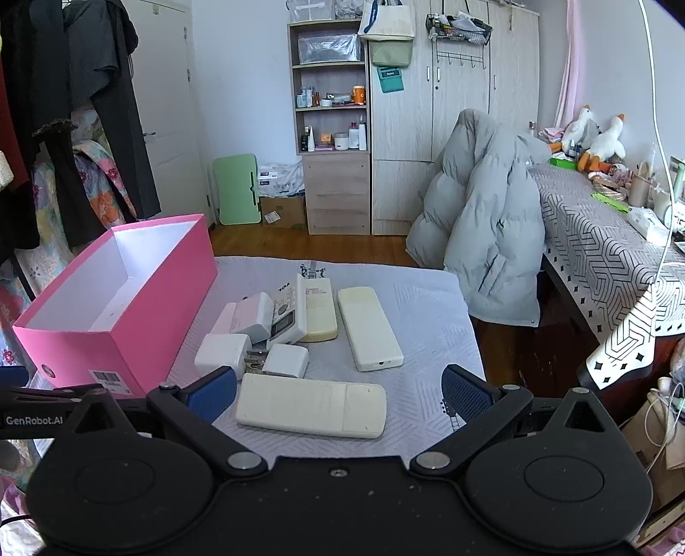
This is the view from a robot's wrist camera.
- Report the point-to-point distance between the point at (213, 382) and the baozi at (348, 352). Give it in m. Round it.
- I don't see the baozi anywhere in the frame.
- Work out how far the cream remote at (311, 410) is from the camera's viewpoint. Give it in m. Round it.
- Around 0.3 metres.
